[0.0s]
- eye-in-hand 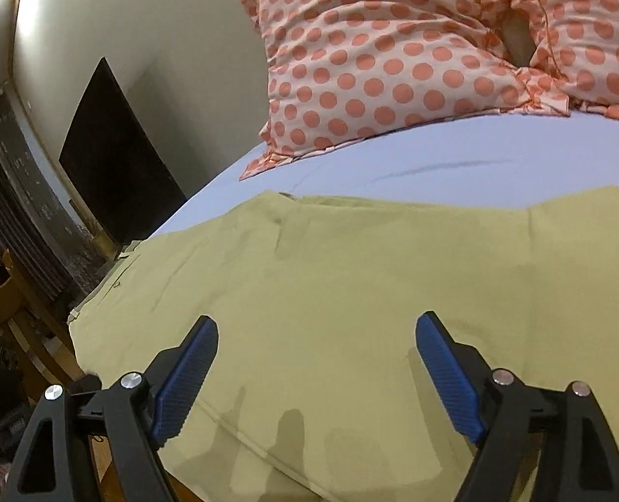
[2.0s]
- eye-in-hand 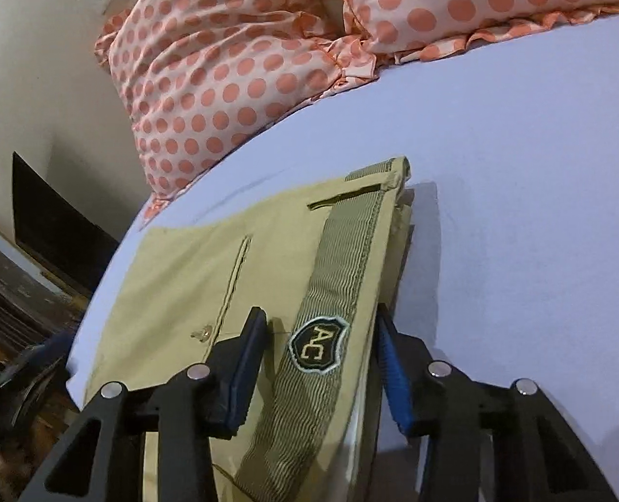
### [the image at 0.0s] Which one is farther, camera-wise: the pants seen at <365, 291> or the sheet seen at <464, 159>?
the sheet

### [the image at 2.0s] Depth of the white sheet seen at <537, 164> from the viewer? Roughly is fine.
approx. 116 mm

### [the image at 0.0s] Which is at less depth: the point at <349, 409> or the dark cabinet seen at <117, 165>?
the point at <349, 409>

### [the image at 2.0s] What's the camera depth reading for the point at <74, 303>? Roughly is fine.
approx. 2122 mm

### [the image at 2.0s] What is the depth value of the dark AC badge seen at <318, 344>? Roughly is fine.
approx. 107 mm

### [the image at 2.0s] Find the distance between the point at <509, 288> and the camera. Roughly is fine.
approx. 99 mm

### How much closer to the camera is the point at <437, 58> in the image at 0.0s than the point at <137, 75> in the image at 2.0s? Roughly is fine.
106 mm

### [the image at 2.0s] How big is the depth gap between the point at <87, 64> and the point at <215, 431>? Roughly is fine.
approx. 435 mm

